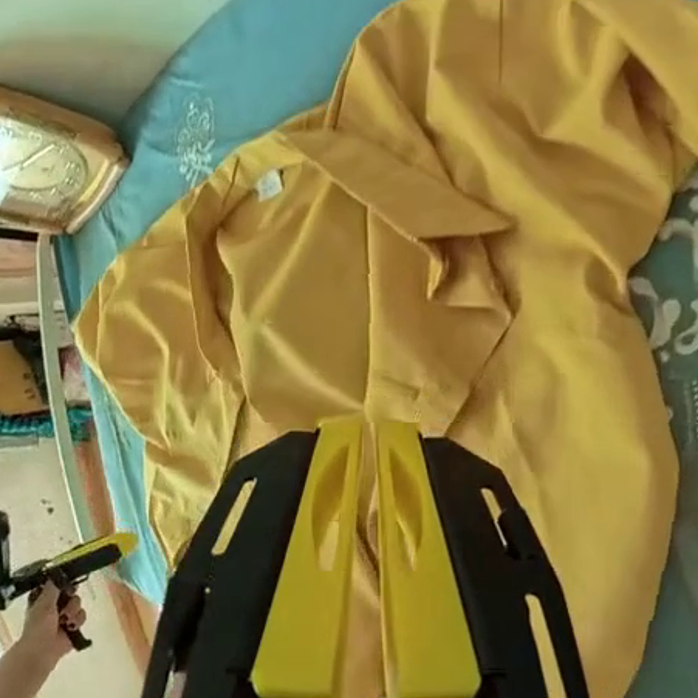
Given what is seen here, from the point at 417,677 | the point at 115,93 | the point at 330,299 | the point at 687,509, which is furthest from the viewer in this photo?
the point at 115,93

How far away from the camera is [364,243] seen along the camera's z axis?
349mm

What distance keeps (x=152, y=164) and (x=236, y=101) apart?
21.8 centimetres

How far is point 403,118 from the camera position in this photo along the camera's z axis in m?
0.296

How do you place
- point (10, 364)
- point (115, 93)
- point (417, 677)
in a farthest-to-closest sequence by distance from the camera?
point (10, 364) → point (115, 93) → point (417, 677)

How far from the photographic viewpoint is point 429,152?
11.32 inches

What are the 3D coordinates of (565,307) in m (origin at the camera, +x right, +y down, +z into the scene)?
(0.130, -0.029, 0.244)

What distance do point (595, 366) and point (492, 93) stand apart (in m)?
0.184

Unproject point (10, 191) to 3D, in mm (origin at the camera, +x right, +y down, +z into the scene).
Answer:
(-651, -339, 681)

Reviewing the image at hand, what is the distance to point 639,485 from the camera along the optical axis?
20.9cm

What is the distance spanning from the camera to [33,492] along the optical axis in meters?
2.650

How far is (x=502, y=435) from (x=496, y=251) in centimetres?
12.4

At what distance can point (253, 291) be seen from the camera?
41.1 centimetres

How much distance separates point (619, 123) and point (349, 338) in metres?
0.249

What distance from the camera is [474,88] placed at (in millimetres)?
256

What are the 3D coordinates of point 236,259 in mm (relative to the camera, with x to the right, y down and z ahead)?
(-112, -92, 428)

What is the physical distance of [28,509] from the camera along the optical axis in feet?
8.523

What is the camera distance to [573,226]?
23.2cm

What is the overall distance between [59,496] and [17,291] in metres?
1.887

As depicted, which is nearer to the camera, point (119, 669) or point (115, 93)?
point (115, 93)

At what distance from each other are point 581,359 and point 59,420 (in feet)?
3.170

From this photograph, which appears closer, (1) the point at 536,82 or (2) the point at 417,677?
(2) the point at 417,677

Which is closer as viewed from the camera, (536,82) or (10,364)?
(536,82)
